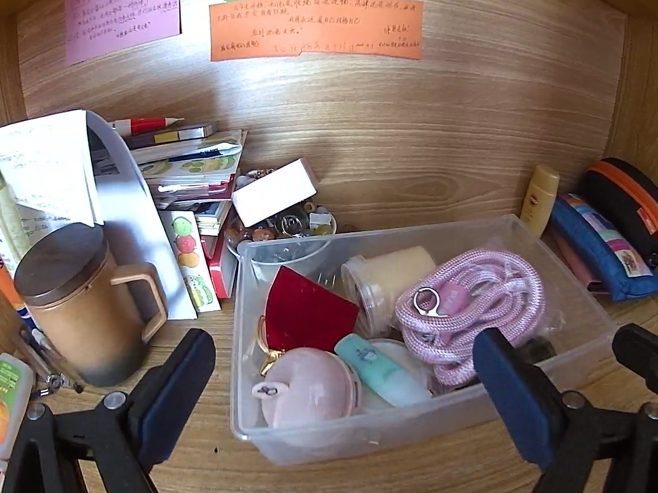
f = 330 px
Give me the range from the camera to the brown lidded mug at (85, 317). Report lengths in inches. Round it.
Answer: It's about 7 in away.
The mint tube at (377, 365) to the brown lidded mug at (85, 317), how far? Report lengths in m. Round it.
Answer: 0.20 m or so.
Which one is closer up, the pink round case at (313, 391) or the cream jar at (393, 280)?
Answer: The pink round case is in front.
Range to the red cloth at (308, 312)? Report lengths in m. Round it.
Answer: 0.25 m or so.
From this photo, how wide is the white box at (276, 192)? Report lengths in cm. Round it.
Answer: Probably around 3 cm.
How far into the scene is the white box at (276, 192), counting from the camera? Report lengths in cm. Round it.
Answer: 28 cm.
